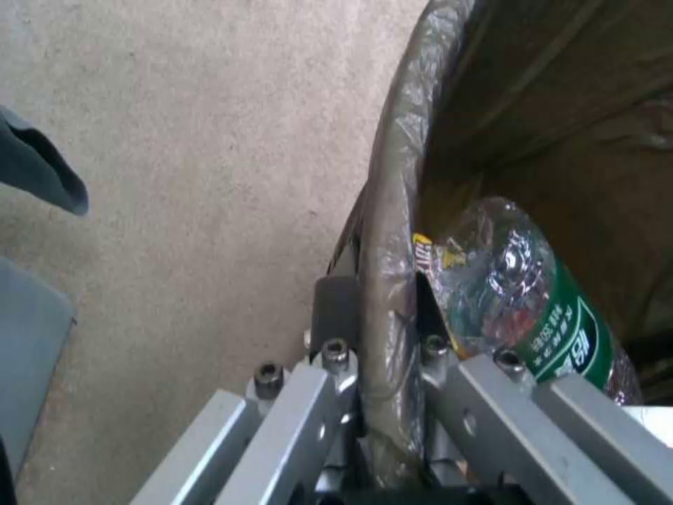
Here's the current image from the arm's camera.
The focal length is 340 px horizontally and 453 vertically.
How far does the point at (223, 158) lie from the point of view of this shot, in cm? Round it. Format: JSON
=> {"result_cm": 42}
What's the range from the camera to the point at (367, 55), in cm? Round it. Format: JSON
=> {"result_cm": 50}
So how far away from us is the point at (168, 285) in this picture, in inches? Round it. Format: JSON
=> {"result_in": 15}
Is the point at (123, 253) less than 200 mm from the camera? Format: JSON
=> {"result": false}
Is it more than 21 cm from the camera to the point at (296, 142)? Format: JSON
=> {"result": true}
